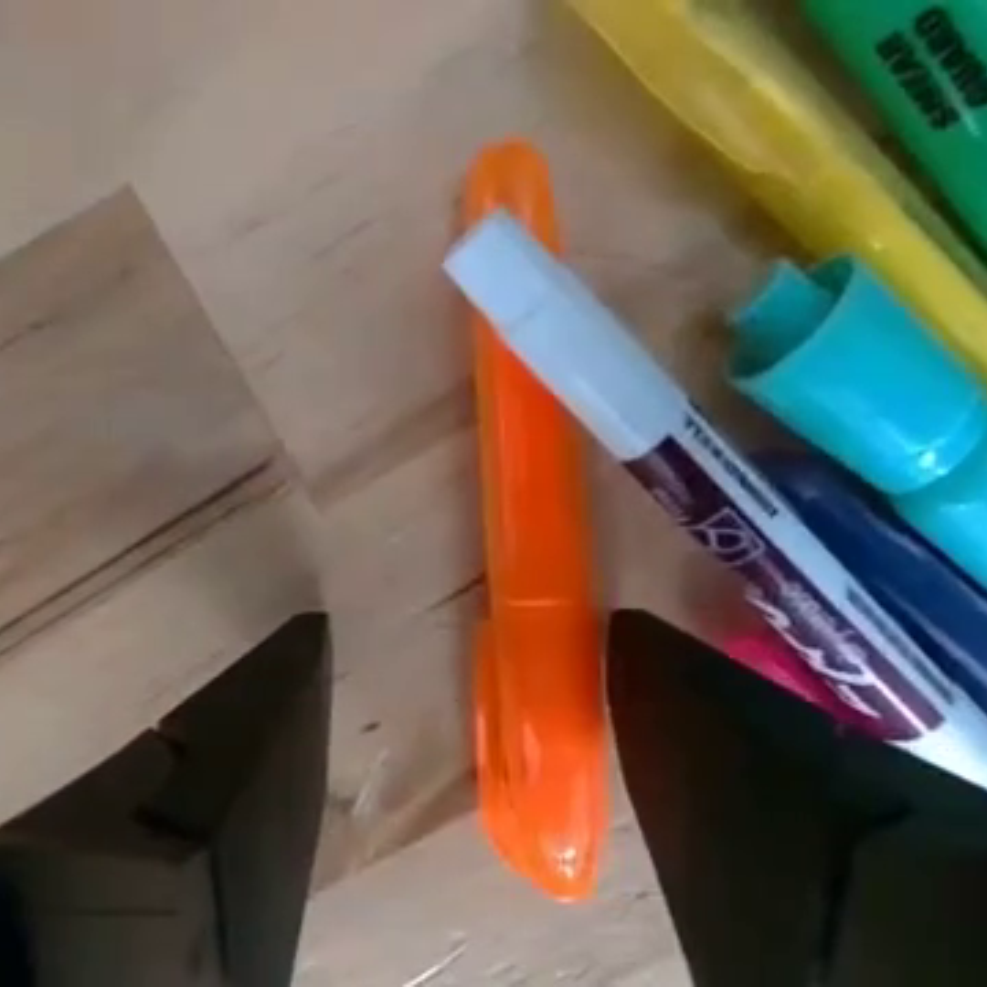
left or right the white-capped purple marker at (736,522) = right
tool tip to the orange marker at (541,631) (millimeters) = 8
